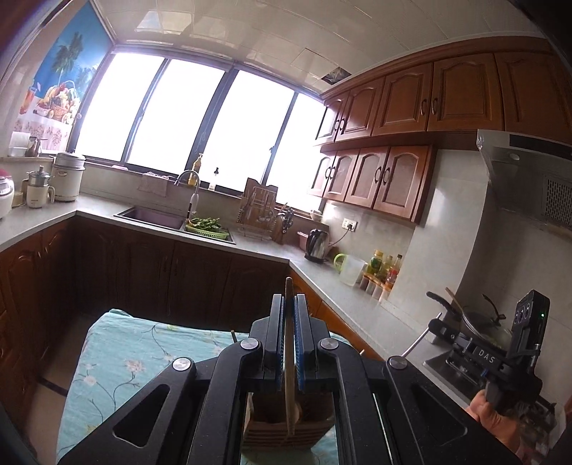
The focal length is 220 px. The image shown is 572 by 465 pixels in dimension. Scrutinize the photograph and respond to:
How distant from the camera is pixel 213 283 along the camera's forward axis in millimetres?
1160

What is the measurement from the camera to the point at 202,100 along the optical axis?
5.724ft

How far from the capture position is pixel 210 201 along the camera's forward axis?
1.70 meters

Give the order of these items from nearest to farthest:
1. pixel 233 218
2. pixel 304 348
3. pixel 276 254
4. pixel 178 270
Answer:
pixel 304 348 < pixel 178 270 < pixel 276 254 < pixel 233 218

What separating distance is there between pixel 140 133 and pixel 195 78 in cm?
79.2

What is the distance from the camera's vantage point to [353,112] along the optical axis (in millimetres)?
1466

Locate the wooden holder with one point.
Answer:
[282,427]

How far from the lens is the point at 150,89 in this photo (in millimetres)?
1482

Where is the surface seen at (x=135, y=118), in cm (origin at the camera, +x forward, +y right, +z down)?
(151.7, -149.3, -124.6)

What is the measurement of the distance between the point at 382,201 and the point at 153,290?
55.58 inches

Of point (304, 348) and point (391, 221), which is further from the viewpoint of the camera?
point (391, 221)

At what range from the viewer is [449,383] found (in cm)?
40.9

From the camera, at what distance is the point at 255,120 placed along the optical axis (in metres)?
2.00

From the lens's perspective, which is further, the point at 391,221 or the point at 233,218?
the point at 233,218

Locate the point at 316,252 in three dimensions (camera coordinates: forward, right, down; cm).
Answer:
(158.9, 20.6, 5.3)

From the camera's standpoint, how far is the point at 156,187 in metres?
1.49

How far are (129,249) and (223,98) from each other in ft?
5.67

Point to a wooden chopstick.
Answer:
(289, 376)

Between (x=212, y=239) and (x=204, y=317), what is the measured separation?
0.46m
